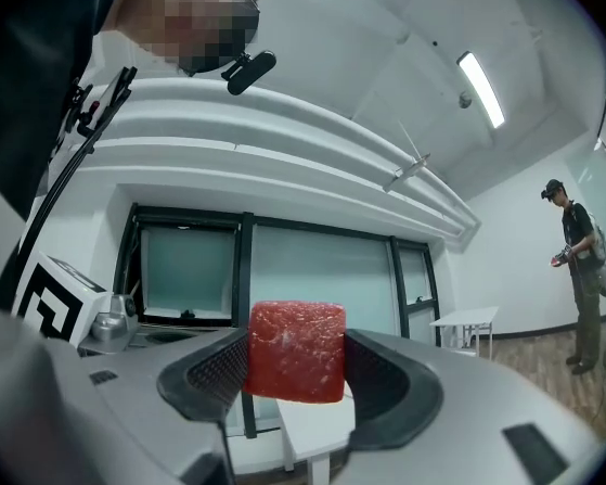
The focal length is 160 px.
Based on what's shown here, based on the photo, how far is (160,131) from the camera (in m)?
0.62

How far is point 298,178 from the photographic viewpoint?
3.884 ft

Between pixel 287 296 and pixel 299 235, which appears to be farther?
pixel 299 235

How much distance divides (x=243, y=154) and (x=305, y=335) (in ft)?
3.74

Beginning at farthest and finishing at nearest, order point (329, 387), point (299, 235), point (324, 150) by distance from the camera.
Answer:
1. point (299, 235)
2. point (324, 150)
3. point (329, 387)

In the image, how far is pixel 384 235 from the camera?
1824 mm

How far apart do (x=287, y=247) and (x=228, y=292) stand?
0.60 m

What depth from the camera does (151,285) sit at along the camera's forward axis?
0.93 meters

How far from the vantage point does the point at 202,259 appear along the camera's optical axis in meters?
1.12

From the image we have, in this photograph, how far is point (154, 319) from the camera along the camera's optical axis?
91.6cm

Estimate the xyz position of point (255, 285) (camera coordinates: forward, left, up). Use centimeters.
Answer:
(116.3, 35.6, -32.4)

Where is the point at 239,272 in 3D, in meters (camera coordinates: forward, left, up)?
(1.047, 0.433, -0.205)

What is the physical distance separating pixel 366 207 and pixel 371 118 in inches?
51.04

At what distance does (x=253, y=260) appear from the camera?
1214mm

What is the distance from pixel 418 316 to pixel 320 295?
155.4cm

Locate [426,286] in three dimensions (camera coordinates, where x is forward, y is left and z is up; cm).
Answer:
(203.3, -180.2, -61.8)

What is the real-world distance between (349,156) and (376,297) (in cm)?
136.4

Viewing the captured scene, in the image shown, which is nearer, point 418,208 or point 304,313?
point 304,313

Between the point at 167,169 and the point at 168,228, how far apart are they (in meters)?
0.43

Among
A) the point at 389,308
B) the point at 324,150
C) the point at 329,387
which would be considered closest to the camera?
the point at 329,387

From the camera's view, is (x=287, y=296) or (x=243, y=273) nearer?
(x=243, y=273)

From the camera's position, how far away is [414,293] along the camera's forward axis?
1.88m

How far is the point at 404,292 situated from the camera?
5.423 ft
